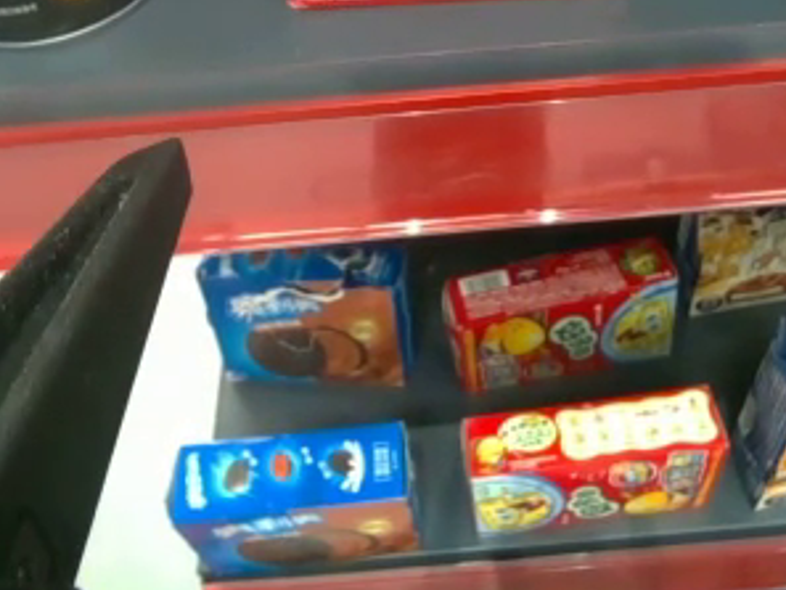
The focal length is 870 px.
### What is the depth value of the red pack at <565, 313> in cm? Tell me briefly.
Around 56.3 cm.

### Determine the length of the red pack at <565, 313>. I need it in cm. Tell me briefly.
About 14.9 cm.

